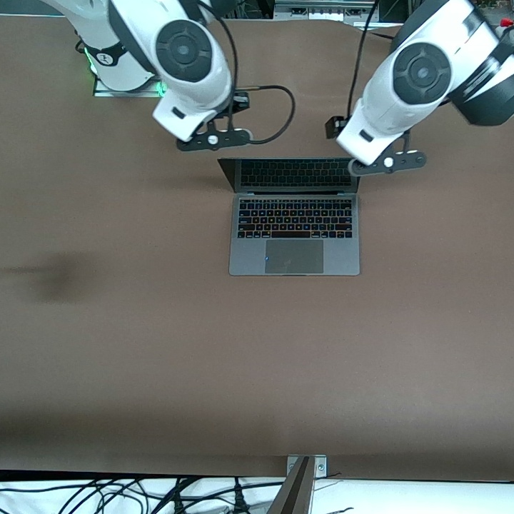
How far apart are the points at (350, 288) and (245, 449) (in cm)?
41.5
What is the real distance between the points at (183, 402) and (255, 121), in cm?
71.7
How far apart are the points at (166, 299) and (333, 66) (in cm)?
75.3
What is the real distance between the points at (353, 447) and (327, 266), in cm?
39.6
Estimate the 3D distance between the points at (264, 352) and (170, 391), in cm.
21.8
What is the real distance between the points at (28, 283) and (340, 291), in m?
0.73
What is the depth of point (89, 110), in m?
1.24
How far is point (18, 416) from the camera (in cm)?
99.3
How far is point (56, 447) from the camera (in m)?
0.97
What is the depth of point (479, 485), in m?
0.95
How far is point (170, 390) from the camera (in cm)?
100.8
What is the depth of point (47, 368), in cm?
102.3
